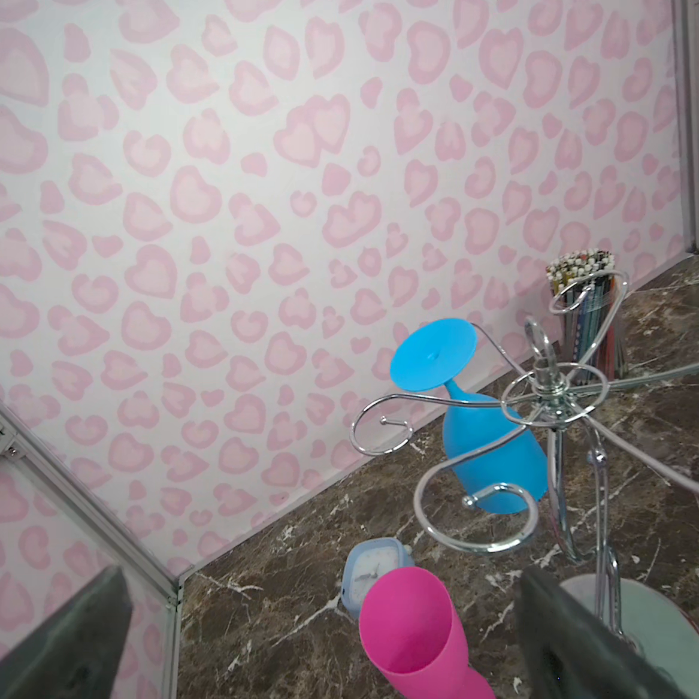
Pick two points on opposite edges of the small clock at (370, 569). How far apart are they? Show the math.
Actual size: about 10.2 cm
Edges: (341, 598), (399, 541)
Size in pixels = sqrt((399 - 341)^2 + (598 - 541)^2) = 81 px
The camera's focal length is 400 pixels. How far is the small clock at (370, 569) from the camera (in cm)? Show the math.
Distance = focal length * actual size / size in pixels = 400 * 10.2 / 81 = 50.4 cm
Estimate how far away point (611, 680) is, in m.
0.06
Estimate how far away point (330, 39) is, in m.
0.55
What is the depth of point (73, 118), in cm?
51.2
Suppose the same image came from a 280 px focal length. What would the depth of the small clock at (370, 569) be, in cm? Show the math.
Distance = focal length * actual size / size in pixels = 280 * 10.2 / 81 = 35.3 cm
